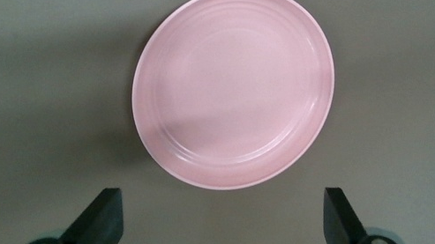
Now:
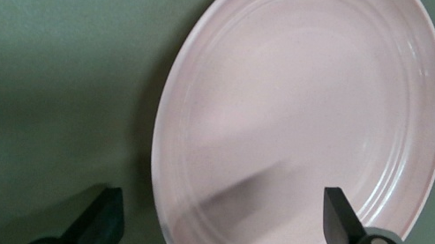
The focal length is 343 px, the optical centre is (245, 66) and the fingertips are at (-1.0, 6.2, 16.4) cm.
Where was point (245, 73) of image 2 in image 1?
[197, 50]
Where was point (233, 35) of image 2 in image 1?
[190, 27]
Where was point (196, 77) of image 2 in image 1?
[165, 48]
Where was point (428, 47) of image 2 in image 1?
[324, 52]
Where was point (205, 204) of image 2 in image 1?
[167, 123]
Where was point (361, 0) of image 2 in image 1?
[280, 17]
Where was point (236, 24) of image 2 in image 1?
[192, 22]
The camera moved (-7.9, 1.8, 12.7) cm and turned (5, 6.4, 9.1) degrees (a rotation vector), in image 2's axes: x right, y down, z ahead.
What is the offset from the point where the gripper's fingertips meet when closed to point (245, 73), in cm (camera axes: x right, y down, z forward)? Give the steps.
In image 1: (197, 50)
Lens distortion: small
Corrected for the turn = (197, 50) rotated by (-5, -6.4, -9.1) degrees = (158, 91)
Shift in x = 158 - 245 = -87 px
Pixels from centre = 158 - 245 = -87 px
Depth = (focal length * move right - pixels from centre * move ahead) / shift = (343 * (-7.9) - (-87) * 12.7) / (-87) = (-2709.7 - (-1104.9)) / (-87) = -1604.8 / (-87) = 18.4 cm
Right of the camera = (x - centre x) * depth / focal length = (245 - 245) * 18.4 / 343 = 0.0 cm
Down from the camera = (y - centre y) * depth / focal length = (73 - 66) * 18.4 / 343 = 0.4 cm
From the fingertips = (right, down, depth) - fingertips = (0.0, 0.4, 18.4) - (-1.0, 6.2, 16.4) = (1.0, -5.8, 2.0) cm
Between the fingers? no
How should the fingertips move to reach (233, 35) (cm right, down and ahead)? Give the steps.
In image 1: (190, 27)
Lens distortion: small
Corrected for the turn = (190, 27) rotated by (-5, -6.4, -9.1) degrees = (147, 69)
Shift in x = 147 - 233 = -86 px
Pixels from centre = 147 - 245 = -98 px
Depth = (focal length * move right - pixels from centre * move ahead) / shift = (343 * (-7.9) - (-98) * 12.7) / (-86) = (-2709.7 - (-1244.6)) / (-86) = -1465.1 / (-86) = 17.0 cm
Right of the camera = (x - centre x) * depth / focal length = (233 - 245) * 17.0 / 343 = -0.6 cm
Down from the camera = (y - centre y) * depth / focal length = (35 - 66) * 17.0 / 343 = -1.5 cm
From the fingertips = (right, down, depth) - fingertips = (-0.6, -1.5, 17.0) - (-1.0, 6.2, 16.4) = (0.4, -7.7, 0.6) cm
Between the fingers? no
